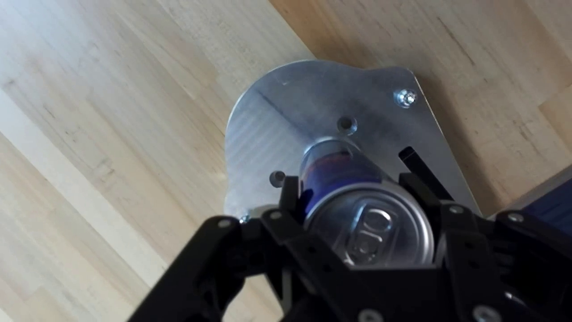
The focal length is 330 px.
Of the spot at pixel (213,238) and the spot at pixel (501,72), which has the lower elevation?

the spot at pixel (501,72)

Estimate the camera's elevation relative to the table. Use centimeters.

27.1 cm

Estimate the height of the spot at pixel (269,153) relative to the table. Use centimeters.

1.9 cm

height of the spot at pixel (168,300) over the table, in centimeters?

20.4 cm

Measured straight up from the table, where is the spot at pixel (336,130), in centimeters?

1.9 cm

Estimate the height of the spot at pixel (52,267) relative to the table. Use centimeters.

0.0 cm

